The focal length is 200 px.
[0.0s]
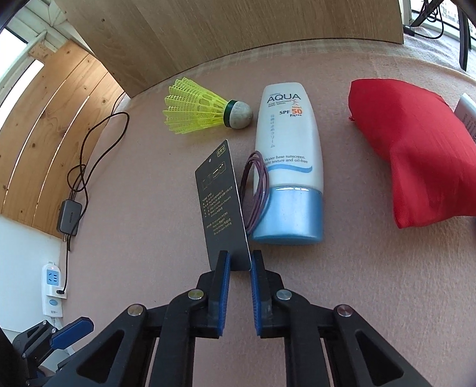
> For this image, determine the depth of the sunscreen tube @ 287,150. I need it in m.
0.120m
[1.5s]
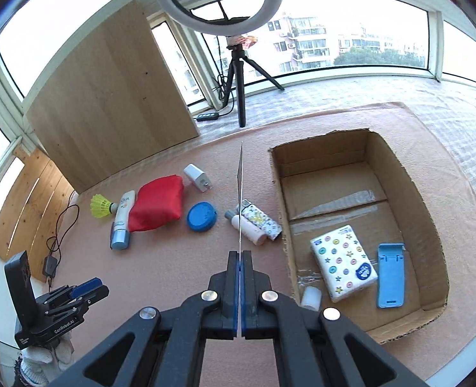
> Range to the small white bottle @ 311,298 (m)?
0.173m
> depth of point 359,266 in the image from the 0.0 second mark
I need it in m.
0.100m
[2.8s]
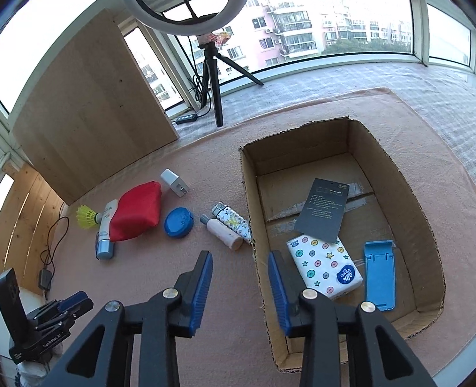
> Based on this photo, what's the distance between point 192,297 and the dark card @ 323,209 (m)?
0.183m
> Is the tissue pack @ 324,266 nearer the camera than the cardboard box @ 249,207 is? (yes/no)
yes
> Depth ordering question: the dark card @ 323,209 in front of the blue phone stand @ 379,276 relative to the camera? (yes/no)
no
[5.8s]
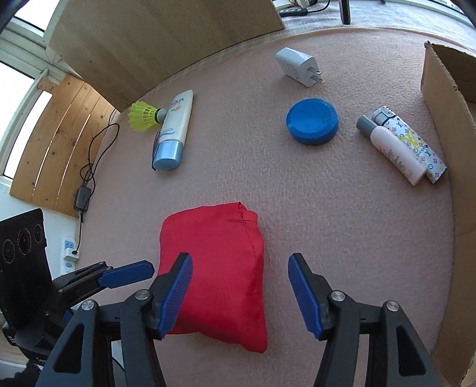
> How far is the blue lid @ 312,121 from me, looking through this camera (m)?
0.160m
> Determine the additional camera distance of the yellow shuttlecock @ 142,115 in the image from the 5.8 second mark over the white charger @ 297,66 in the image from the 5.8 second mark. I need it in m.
0.136m
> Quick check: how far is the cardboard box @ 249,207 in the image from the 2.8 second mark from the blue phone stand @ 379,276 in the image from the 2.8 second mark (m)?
0.162m
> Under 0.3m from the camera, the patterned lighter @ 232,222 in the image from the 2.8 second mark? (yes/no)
yes
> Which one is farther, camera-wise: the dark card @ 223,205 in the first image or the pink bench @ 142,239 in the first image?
the pink bench
